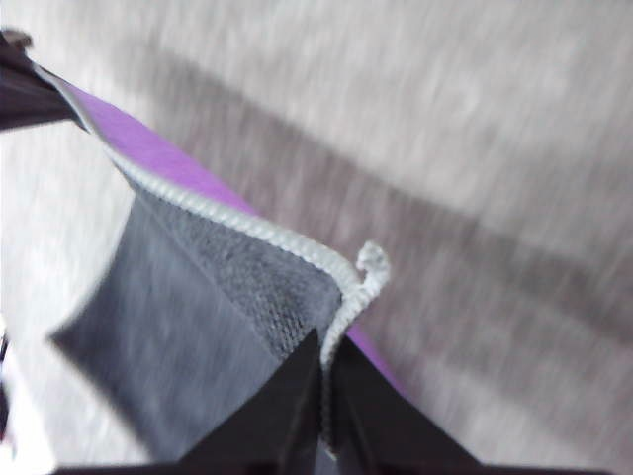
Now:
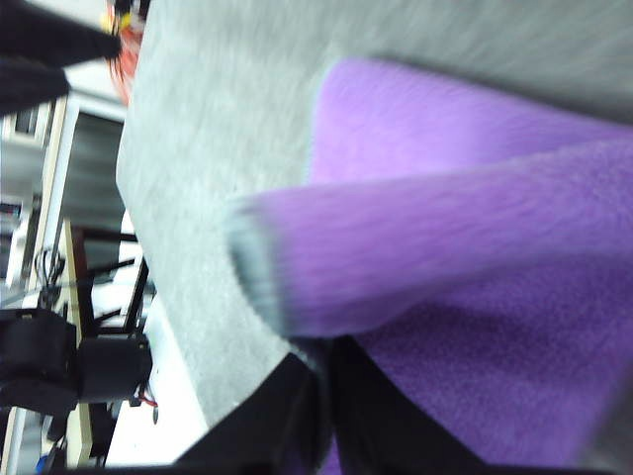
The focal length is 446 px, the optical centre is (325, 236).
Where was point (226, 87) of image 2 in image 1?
[52, 171]
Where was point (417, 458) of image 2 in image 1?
on the gripper
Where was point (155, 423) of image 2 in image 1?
[16, 458]
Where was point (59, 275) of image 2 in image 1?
out of view
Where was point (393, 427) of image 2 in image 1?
on the gripper
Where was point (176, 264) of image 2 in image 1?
[22, 320]
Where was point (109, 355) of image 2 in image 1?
out of view
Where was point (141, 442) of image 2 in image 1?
out of view
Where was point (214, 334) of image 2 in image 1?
[51, 385]
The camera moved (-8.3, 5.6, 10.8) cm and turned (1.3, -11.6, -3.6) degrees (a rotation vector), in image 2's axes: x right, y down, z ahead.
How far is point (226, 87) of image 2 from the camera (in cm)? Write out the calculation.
Match in image 1: (52, 171)
Lens distortion: small
With the camera's turn undone = (52, 171) rotated by (-1.3, 11.6, 3.6) degrees = (168, 174)
Disparity in y = 174 - 87 = 87 px
Pixels from centre = 174 - 236 = -62 px
Depth = (focal length * move down - pixels from centre * move ahead) / disparity = (446 * 5.6 - (-62) * 10.8) / 87 = (2497.6 - (-669.6)) / 87 = 3167.2 / 87 = 36.4 cm
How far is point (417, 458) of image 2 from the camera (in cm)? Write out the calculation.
Match in image 1: it moves with the camera, so can't triangulate
Depth ~ 6.8 cm
